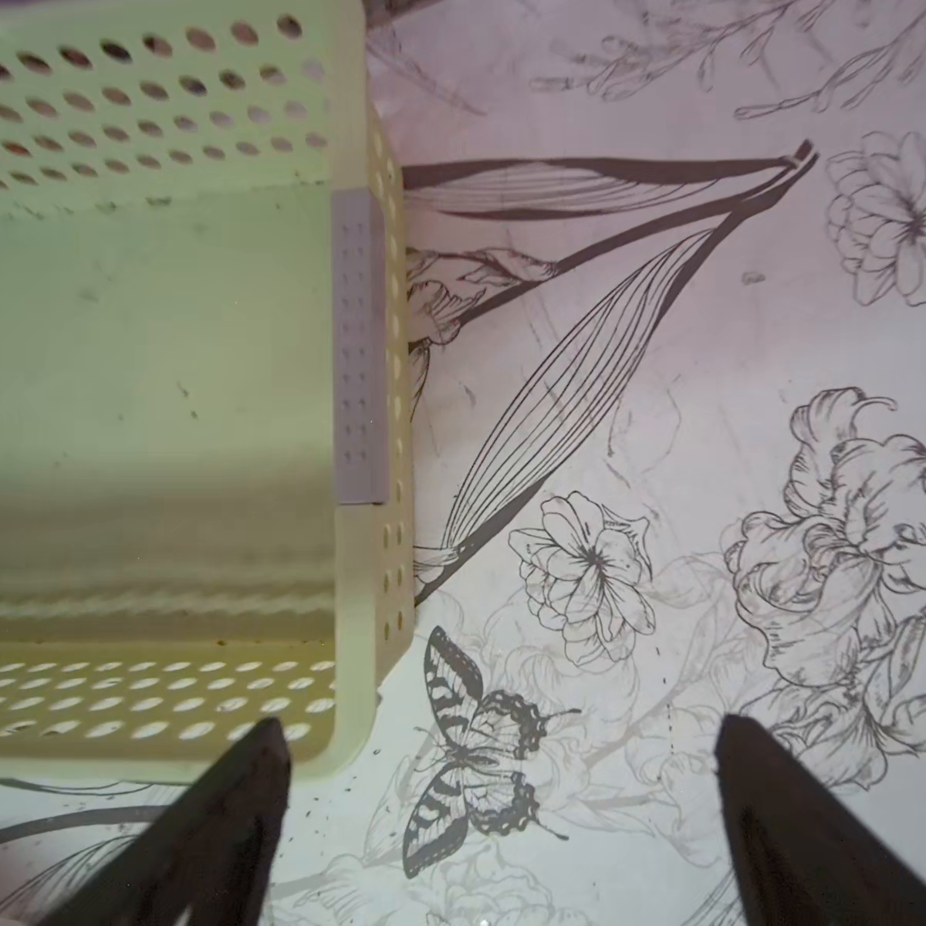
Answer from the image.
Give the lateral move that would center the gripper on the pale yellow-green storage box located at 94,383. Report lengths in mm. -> From here, 190 mm to the left.
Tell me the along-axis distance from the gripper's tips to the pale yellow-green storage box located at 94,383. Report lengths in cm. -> Approximately 16.3 cm.
